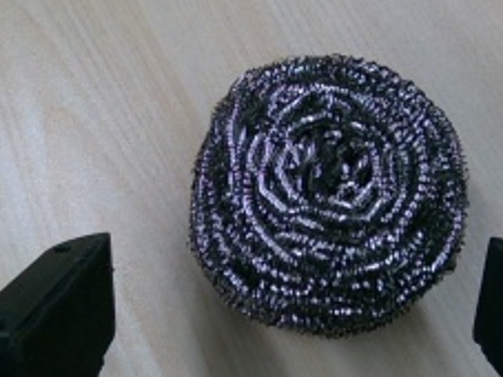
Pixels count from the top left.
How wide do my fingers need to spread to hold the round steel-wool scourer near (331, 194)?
2.2 inches

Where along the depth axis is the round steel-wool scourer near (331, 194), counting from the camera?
3.6 inches

